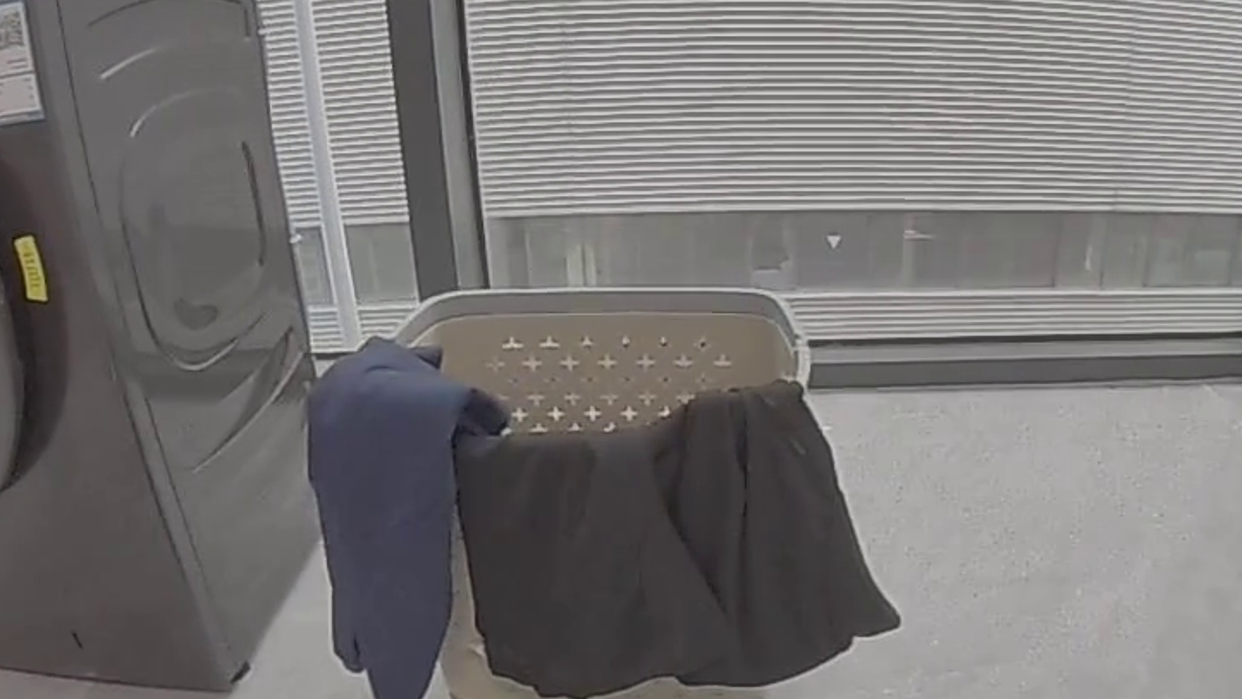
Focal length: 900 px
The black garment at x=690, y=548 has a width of 21.3 centimeters.
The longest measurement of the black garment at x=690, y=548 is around 31.3 centimeters.
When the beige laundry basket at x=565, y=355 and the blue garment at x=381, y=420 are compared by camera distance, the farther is the beige laundry basket.
